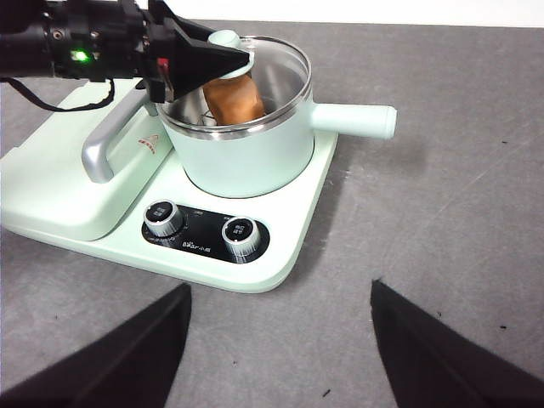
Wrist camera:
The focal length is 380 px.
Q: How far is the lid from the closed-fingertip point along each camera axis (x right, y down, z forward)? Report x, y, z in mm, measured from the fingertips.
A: (-8, -170, 293)
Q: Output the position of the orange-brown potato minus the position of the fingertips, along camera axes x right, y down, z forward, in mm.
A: (-45, -131, 252)
